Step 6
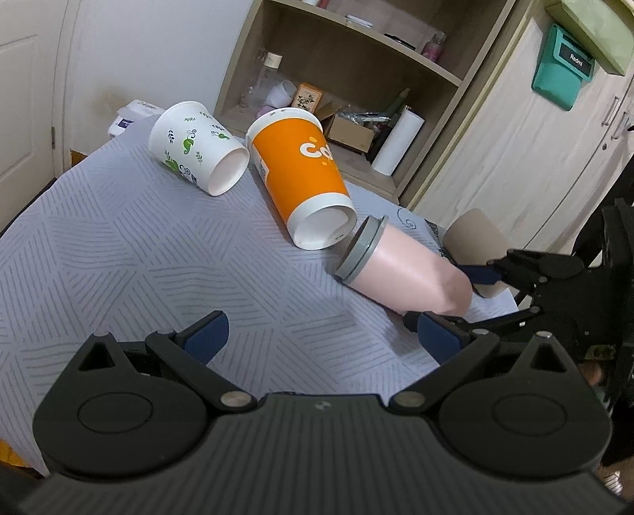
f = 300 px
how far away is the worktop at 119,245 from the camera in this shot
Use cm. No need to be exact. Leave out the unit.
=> 19
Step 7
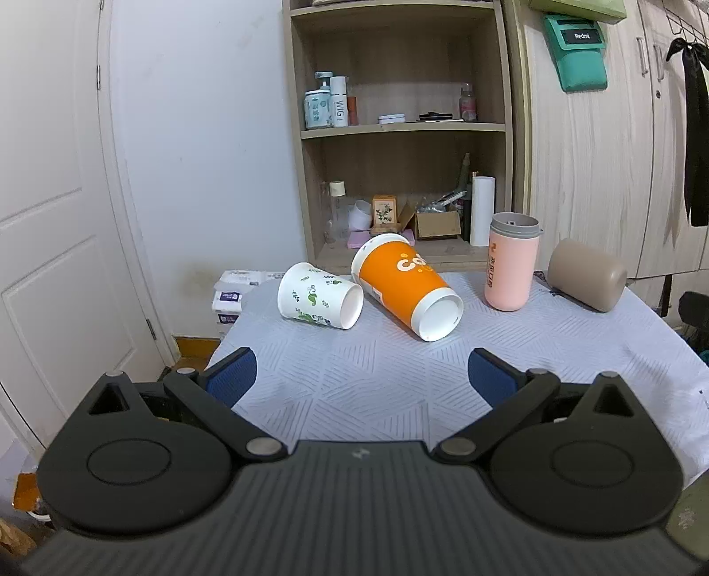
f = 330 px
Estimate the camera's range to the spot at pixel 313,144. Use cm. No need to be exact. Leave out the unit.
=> 89
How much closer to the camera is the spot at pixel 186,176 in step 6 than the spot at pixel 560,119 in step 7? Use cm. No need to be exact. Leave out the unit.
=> 33
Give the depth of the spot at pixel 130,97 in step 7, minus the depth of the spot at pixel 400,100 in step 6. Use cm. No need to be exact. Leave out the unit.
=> 18
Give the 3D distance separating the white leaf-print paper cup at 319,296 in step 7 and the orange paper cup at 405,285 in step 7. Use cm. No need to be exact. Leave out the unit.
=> 10
